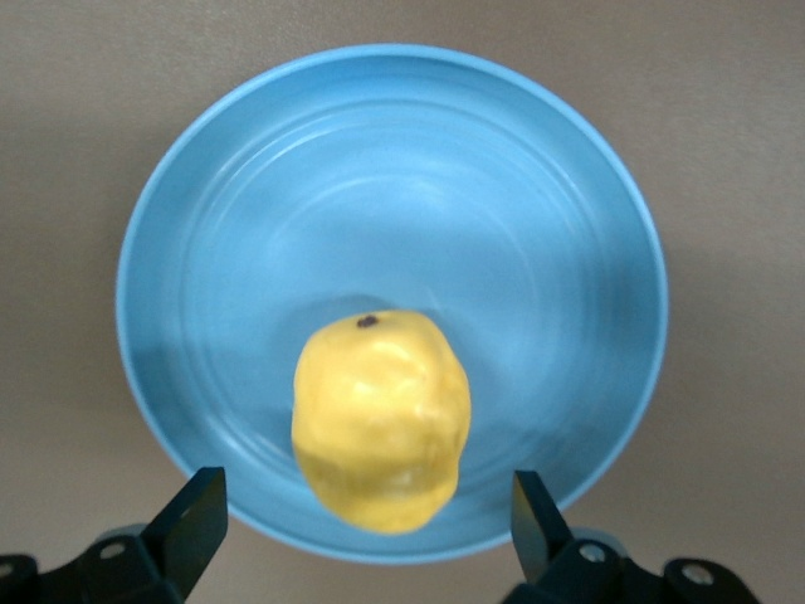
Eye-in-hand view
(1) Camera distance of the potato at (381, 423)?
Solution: 0.154 m
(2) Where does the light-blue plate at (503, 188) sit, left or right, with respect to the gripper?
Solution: Right
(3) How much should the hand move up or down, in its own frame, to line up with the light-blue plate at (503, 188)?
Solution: 0.100 m up
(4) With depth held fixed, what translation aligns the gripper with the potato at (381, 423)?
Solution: 0.003 m to the right; 0.023 m up
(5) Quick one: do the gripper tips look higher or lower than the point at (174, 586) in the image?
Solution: Higher
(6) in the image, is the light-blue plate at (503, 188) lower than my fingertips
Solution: No
